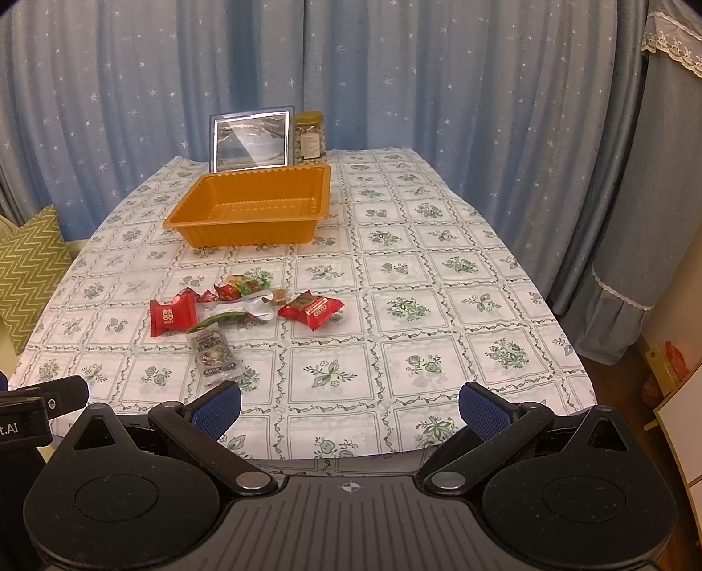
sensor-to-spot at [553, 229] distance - 49 in
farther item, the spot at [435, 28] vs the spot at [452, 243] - the spot at [435, 28]
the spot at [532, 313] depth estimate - 16 in
